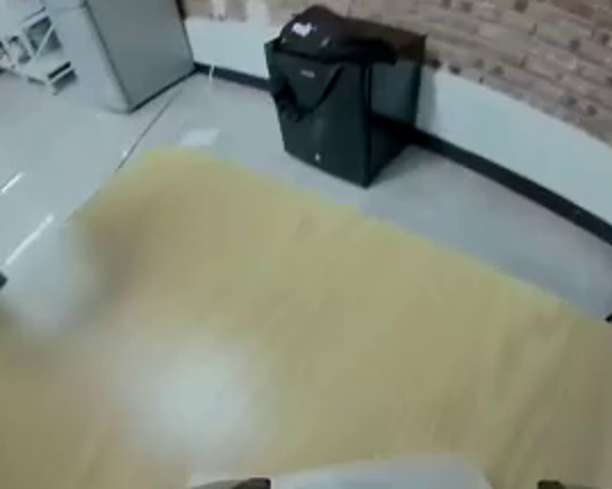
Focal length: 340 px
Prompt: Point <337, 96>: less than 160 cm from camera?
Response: Yes

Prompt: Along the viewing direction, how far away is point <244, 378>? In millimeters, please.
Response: 212 mm

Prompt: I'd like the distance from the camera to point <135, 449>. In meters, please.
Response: 0.19 m

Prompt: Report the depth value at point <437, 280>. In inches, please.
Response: 9 in

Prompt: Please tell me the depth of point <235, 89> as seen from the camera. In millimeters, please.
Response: 2031 mm

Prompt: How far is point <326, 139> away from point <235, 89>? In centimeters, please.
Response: 98 cm

